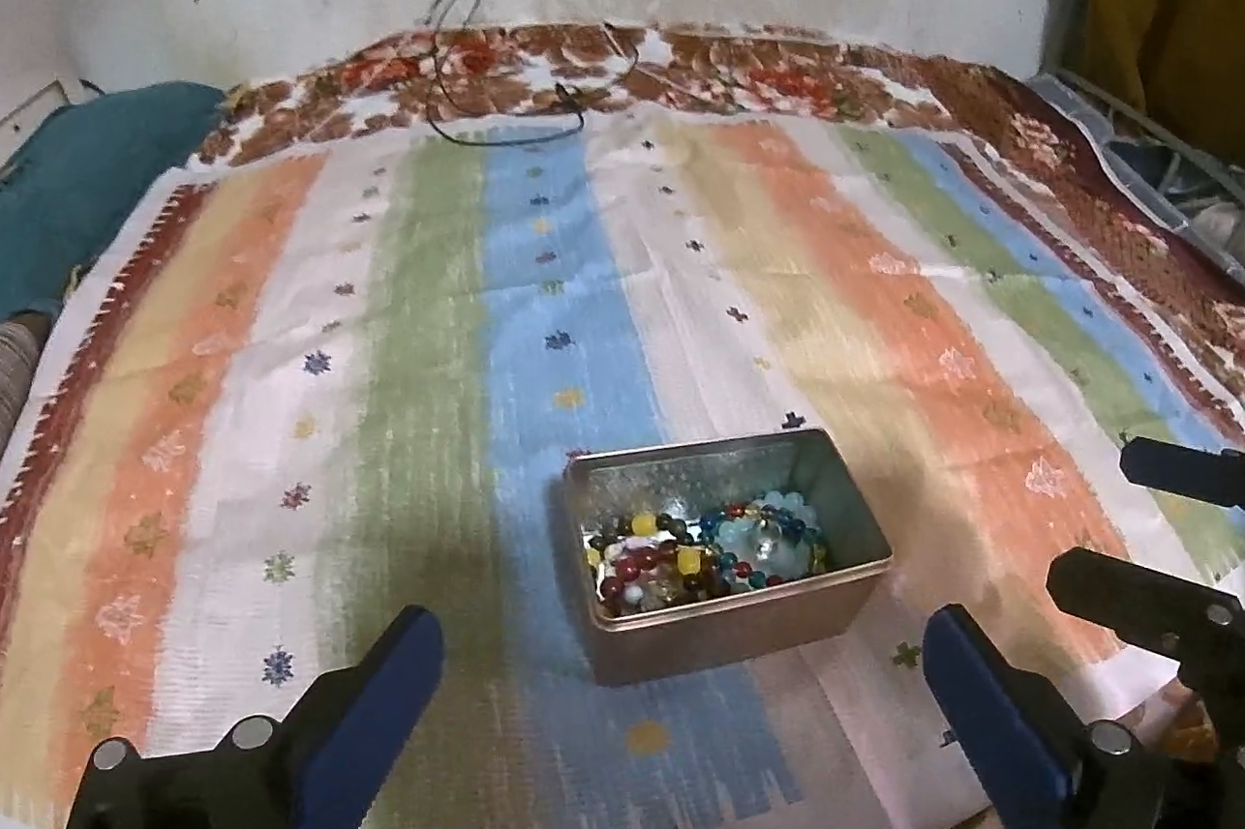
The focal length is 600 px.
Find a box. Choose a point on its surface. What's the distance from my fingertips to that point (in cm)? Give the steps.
Where the fingertips would meet: pixel (680, 603), depth ≈ 13.1 cm
Box: pixel (680, 479), depth ≈ 31.4 cm
Forward = object depth − fingertip depth = 31.4 − 13.1 = 18.3 cm
Right of the fingertips ≈ -0.1 cm
Down from the fingertips ≈ -1.9 cm
Straight-line distance = √(forward² + right² + down²) = √(18.3² + (-0.1)² + (-1.9)²) = 18.4 cm
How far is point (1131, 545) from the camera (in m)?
0.353
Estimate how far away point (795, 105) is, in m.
0.822
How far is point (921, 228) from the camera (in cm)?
63.1
